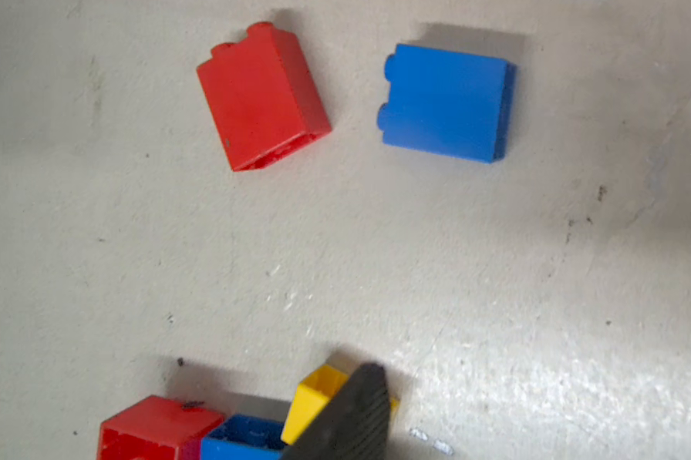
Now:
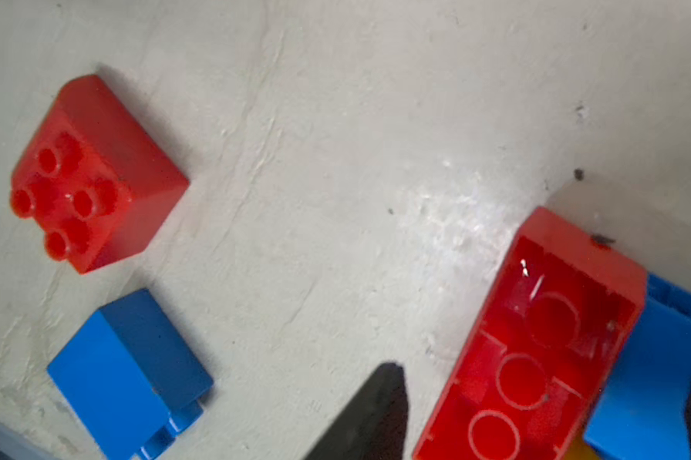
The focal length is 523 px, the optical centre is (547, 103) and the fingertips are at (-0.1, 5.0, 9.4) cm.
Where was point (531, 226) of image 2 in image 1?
[114, 420]
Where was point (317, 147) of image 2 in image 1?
[20, 404]
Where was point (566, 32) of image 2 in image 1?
[150, 270]
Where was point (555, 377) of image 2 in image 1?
out of view
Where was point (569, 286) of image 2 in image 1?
[142, 450]
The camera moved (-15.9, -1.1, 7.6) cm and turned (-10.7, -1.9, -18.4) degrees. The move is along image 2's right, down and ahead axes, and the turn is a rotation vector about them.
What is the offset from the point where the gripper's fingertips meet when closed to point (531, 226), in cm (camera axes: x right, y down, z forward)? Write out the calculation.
Match in image 1: (114, 420)
Lens distortion: small
Corrected for the turn = (114, 420) rotated by (10.7, 1.9, 18.4) degrees = (113, 163)
Disparity in x = 113 − 531 = -418 px
Pixels from centre = 113 − 547 = -434 px
Depth = (focal length × move right − pixels from centre × move ahead) / disparity = (523 × (-15.9) − (-434) × 7.6) / (-418) = (-8315.7 − (-3298.4)) / (-418) = -5017.3 / (-418) = 12.0 cm
Right of the camera ≈ -0.4 cm
Down from the camera ≈ 2.6 cm
From the fingertips = (right, down, depth) − fingertips = (-0.4, 2.6, 12.0) − (-0.1, 5.0, 9.4) = (-0.3, -2.4, 2.6) cm
Is that point where the fingertips would close? no
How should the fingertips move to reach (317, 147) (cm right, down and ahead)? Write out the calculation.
Match in image 1: (20, 404)
Lens distortion: small
Corrected for the turn = (20, 404) rotated by (10.7, 1.9, 18.4) degrees = (34, 122)
Disparity in x = 34 − 317 = -283 px
Pixels from centre = 34 − 547 = -513 px
Depth = (focal length × move right − pixels from centre × move ahead) / disparity = (523 × (-15.9) − (-513) × 7.6) / (-283) = (-8315.7 − (-3898.8)) / (-283) = -4416.9 / (-283) = 15.6 cm
Right of the camera = (x − centre x) × depth / focal length = (317 − 547) × 15.6 / 523 = -6.9 cm
Down from the camera = (y − centre y) × depth / focal length = (147 − 103) × 15.6 / 523 = 1.3 cm
From the fingertips = (right, down, depth) − fingertips = (-6.9, 1.3, 15.6) − (-0.1, 5.0, 9.4) = (-6.8, -3.7, 6.2) cm
Is that point where the fingertips would close? no
